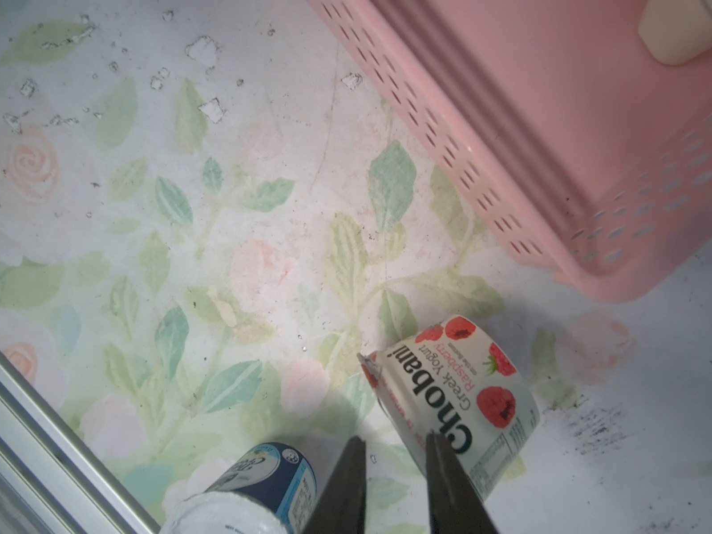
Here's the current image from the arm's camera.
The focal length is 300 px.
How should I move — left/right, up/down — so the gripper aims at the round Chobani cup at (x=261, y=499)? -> left: 2.5 inches; down: 2.7 inches
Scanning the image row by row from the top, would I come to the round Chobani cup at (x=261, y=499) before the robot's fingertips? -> no
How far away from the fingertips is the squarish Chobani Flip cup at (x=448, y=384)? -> 1.4 inches
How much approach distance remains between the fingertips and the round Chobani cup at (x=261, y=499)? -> 0.9 inches
